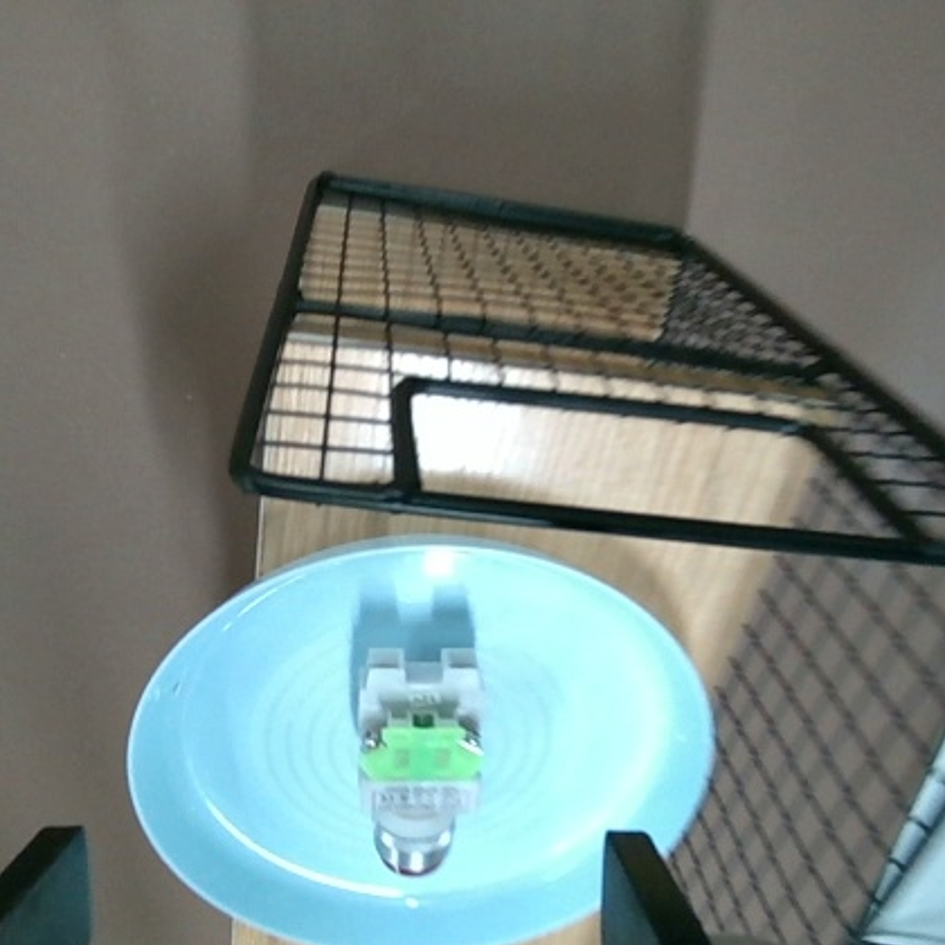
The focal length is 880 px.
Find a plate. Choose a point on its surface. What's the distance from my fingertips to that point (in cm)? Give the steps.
Where the fingertips would meet: pixel (346, 879), depth ≈ 16.4 cm
Plate: pixel (597, 736), depth ≈ 29.1 cm
Forward = object depth - fingertip depth = 29.1 - 16.4 = 12.7 cm
Right of the fingertips ≈ 7.6 cm
Down from the fingertips ≈ 0.0 cm
Total distance = √(forward² + right² + down²) = √(12.7² + 7.6² + 0.0²) = 14.8 cm
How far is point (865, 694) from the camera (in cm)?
51.8
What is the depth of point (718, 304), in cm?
30.3
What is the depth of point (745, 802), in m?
0.53
